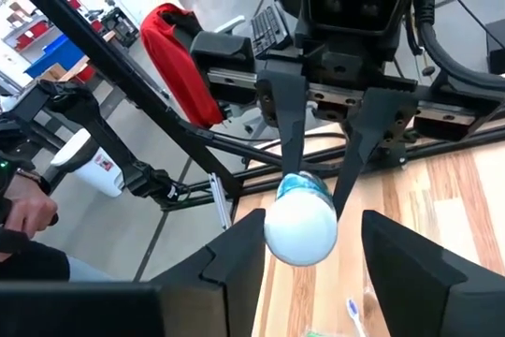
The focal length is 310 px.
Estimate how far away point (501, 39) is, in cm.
159.0
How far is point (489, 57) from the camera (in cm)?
162.0
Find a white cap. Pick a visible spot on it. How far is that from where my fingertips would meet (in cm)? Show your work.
Where the fingertips would meet: pixel (314, 222), depth ≈ 10.9 cm
White cap: pixel (301, 227), depth ≈ 9.1 cm
Ahead = object depth - fingertip depth = 9.1 - 10.9 = -1.8 cm
Right of the fingertips ≈ -0.6 cm
Down from the fingertips ≈ -0.1 cm
Straight-line distance = √(ahead² + right² + down²) = √((-1.8)² + (-0.6)² + (-0.1)²) = 1.9 cm
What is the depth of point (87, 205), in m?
3.244
